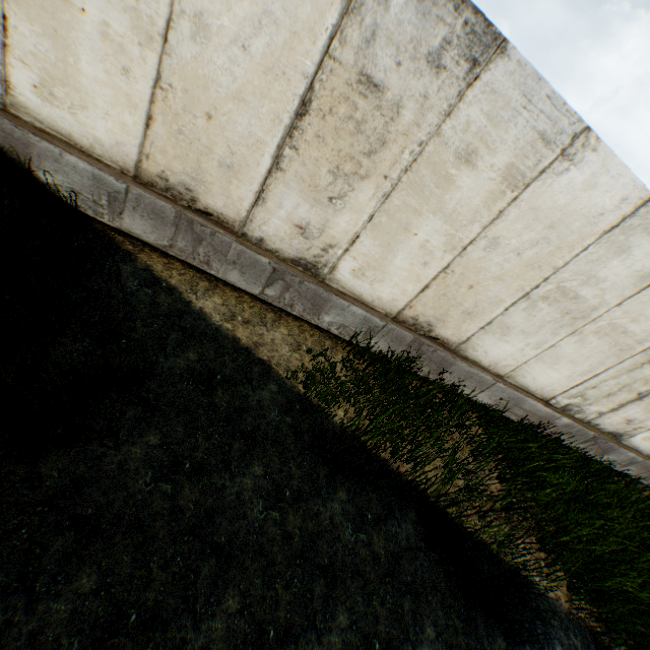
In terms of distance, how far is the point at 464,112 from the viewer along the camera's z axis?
122 inches

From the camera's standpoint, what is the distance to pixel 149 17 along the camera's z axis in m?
2.74

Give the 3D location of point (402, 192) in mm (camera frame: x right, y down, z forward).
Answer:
(865, -1476, 3619)

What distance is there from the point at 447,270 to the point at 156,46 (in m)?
3.81

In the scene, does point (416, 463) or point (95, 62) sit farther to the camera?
point (416, 463)

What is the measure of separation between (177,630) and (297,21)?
4.69 meters

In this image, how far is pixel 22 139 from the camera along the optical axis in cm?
336

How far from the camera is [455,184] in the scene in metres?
3.54

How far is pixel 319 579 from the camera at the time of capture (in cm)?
287

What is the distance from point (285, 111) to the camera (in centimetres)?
315

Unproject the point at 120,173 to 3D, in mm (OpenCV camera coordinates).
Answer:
(-2258, -1675, 3586)

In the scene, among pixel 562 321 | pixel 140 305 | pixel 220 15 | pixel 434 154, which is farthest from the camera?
pixel 562 321

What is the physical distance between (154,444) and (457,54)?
4.30m

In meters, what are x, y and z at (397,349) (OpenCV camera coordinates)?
(1.17, 0.40, 5.21)

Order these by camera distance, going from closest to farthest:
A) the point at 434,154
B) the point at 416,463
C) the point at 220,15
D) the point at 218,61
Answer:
the point at 220,15 → the point at 218,61 → the point at 434,154 → the point at 416,463

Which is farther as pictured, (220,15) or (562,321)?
(562,321)

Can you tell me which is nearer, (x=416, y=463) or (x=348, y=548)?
(x=348, y=548)

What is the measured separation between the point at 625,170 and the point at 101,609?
19.2ft

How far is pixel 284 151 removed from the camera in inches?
133

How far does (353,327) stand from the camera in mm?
4926

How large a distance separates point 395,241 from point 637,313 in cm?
372

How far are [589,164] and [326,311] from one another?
11.1 feet

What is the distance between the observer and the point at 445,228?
3875 mm
